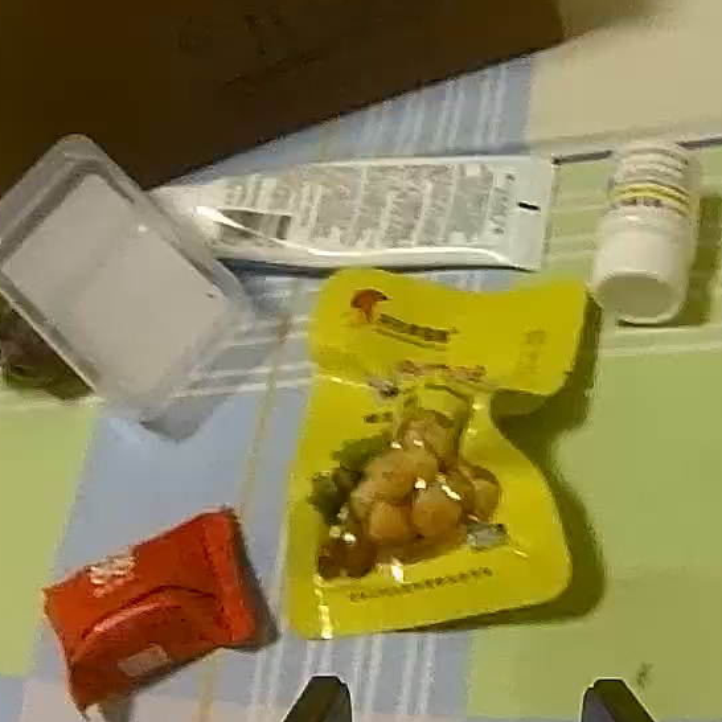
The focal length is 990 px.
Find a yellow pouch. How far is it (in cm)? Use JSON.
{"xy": [426, 520], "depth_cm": 24.1}
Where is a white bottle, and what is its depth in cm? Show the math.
Position in the image: (653, 192)
Endpoints: (599, 225), (696, 240)
Size in the image = √((696 - 599)² + (240 - 225)²) = 98 px
Actual size ≈ 2.6 cm
Distance from the camera = focal length × actual size / size in the image = 990 × 2.6 / 98 = 26.3 cm
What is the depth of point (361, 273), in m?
0.290
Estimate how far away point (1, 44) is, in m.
0.286
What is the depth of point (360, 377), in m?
0.280
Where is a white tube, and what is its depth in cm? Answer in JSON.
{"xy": [360, 209], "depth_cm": 31.3}
